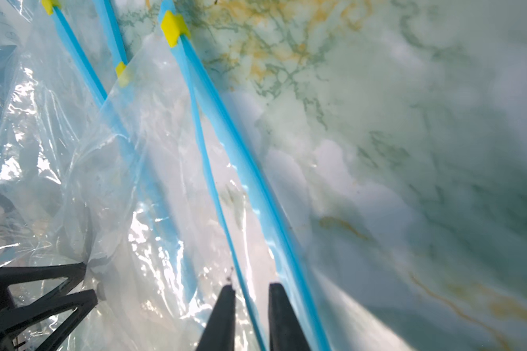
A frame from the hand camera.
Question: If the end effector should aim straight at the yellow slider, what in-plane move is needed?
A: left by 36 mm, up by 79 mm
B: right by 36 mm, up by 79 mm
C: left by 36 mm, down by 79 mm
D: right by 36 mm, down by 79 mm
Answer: A: left by 36 mm, up by 79 mm

